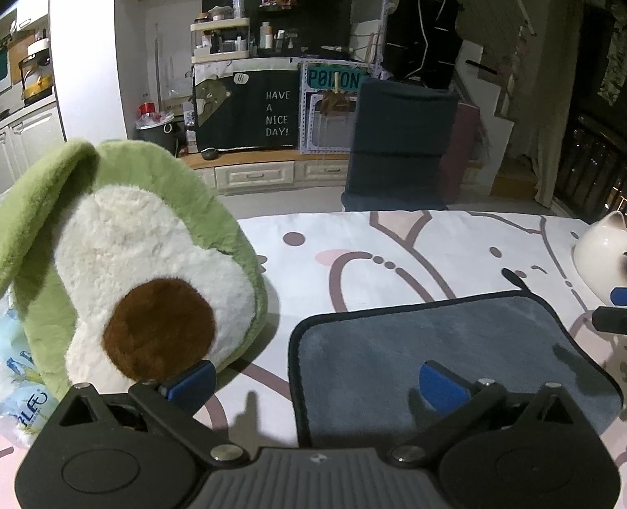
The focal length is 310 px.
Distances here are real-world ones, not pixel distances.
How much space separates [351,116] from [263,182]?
2.211 ft

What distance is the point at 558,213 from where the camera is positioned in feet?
7.183

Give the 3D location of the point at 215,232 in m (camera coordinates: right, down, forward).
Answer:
(-0.061, -0.015, 0.188)

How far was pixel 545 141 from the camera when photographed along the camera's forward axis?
2.102 meters

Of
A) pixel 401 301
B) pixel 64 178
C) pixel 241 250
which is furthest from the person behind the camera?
pixel 401 301

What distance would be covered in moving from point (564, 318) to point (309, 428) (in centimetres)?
32.5

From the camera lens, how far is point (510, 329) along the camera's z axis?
0.251 meters

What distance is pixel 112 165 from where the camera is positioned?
5.95 inches

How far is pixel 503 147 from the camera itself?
6.504 feet

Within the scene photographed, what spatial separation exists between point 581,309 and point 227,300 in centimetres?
42.1

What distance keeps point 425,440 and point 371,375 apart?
16.0 centimetres

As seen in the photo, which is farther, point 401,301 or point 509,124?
point 509,124

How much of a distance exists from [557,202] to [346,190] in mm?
2456

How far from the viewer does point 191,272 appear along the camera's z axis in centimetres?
17.1

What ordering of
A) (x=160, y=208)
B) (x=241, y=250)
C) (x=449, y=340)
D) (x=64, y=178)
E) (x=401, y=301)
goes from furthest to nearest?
(x=401, y=301)
(x=449, y=340)
(x=241, y=250)
(x=160, y=208)
(x=64, y=178)

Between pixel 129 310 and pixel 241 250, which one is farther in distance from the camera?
pixel 241 250

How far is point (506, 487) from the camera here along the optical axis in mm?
37

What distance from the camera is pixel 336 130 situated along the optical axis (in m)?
1.774

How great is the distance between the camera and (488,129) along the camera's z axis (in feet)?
6.119

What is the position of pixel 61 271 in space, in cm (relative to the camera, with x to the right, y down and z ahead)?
(-13.6, 0.4, 12.6)

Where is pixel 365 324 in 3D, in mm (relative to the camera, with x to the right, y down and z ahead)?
(43, 58, 250)

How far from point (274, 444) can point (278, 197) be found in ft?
5.913

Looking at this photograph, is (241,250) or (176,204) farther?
(241,250)
